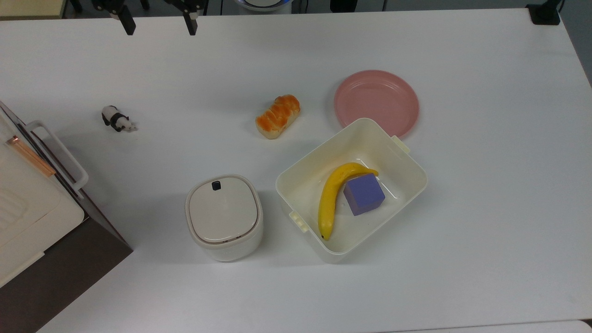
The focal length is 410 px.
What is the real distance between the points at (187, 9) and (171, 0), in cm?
2.3
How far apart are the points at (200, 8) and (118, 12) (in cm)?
11.5
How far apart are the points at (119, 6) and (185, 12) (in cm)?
8.9
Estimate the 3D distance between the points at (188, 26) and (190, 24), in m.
0.004
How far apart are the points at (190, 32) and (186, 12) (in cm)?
3.4
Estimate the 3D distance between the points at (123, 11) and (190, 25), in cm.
9.3
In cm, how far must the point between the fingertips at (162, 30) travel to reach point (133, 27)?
4.2
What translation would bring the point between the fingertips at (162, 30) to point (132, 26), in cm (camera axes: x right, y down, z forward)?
-4.3, -0.5, -0.2
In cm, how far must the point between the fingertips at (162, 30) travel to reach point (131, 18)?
4.5
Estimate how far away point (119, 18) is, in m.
0.566
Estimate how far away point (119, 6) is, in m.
0.548
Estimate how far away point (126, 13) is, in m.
0.575
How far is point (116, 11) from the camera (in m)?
0.555
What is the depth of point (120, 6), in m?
0.548
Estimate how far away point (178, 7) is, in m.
0.542
